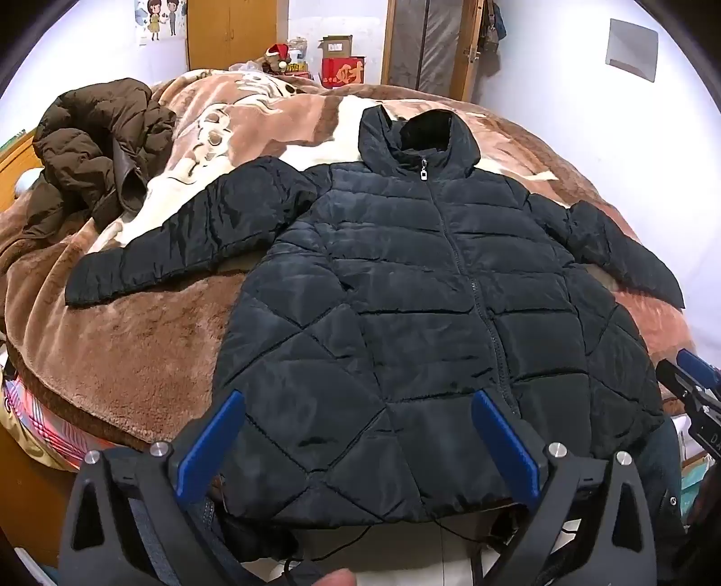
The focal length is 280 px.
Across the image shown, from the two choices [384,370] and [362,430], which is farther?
[384,370]

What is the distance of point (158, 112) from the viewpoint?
0.445m

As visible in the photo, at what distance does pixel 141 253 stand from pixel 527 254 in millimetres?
561

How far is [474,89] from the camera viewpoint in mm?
2019

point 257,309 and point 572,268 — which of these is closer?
point 257,309

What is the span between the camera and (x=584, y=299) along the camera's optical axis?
27.6 centimetres

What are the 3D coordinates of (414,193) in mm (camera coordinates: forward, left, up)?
(410, -94, 186)

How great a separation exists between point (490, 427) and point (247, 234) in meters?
0.327

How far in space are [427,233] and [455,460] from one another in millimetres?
279

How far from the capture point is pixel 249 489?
141 millimetres

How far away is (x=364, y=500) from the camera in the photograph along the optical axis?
0.157 m

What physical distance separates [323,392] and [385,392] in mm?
54

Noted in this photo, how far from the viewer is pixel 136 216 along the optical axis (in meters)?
0.412

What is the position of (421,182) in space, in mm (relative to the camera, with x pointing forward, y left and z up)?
(435, -113, 220)

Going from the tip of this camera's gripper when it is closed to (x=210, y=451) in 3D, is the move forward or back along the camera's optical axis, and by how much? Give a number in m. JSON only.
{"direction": "back", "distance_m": 0.056}

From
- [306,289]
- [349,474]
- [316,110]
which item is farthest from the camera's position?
[316,110]

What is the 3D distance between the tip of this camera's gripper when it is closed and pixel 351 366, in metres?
0.096

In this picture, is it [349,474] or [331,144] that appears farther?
[331,144]

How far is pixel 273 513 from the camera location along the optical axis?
0.450 ft

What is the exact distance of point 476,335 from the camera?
0.820 ft

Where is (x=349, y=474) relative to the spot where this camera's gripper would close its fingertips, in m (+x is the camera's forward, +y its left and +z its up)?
(0.036, 0.004, -0.079)

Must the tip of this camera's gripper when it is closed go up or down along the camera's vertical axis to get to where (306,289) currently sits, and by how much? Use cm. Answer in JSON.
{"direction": "up", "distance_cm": 5.4}

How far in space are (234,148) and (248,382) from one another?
1.956ft

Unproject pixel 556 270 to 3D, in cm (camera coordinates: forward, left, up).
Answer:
(31.7, -28.5, 5.6)

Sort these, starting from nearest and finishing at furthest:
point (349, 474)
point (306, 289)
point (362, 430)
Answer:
point (349, 474)
point (362, 430)
point (306, 289)

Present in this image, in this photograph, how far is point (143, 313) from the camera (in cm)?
26.8

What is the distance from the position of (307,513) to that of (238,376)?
11.1cm
